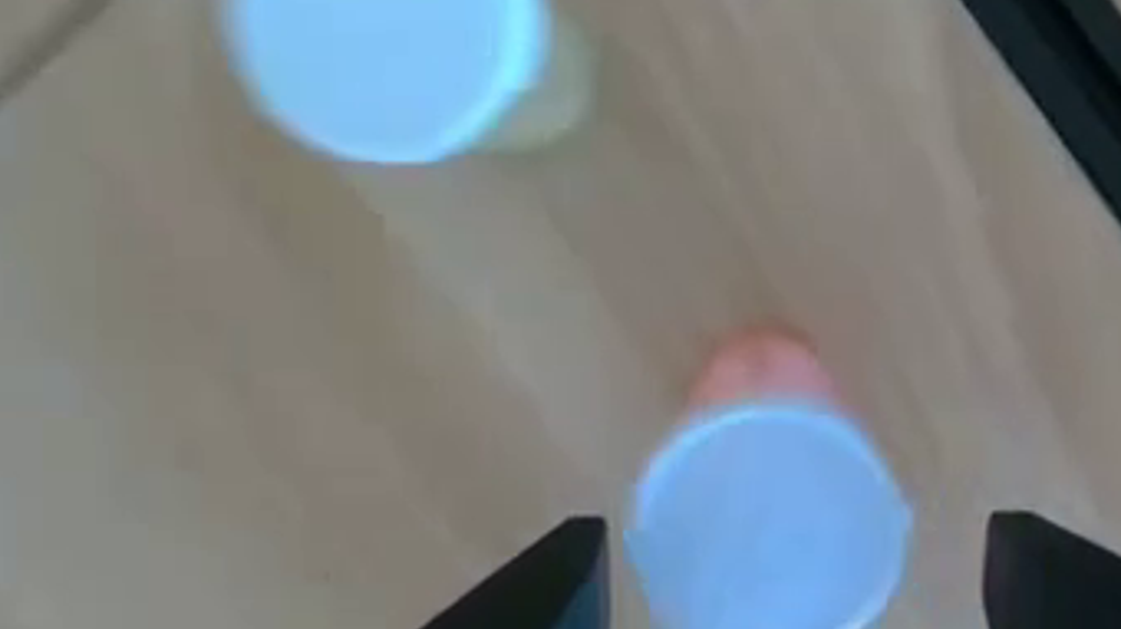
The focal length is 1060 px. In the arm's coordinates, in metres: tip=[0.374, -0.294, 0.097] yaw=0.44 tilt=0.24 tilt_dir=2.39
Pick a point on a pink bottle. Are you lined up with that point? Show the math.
Pink bottle: pixel (769, 525)
Going straight down, the gripper lands at: (801, 569)
Gap right in the image ~ -0.002 m
Gap up in the image ~ 0.007 m
Image right, in the arm's axes = (cos(yaw), sin(yaw)) = (cos(0.44), sin(0.44)) = (0.905, 0.426)
Image up, in the arm's axes = (-sin(yaw), cos(yaw)) = (-0.426, 0.905)
Move = gap right * image right + gap up * image up = -0.002 * (0.905, 0.426) + 0.007 * (-0.426, 0.905) = (-0.005, 0.005) m
Target = tip + move = (0.374, -0.294) + (-0.005, 0.005) = (0.369, -0.289) m
Distance to move = sqrt((-0.005)**2 + 0.005**2) = 0.007 m
Lined up (within 0.02 m)? 0.007 < 0.02, so yes
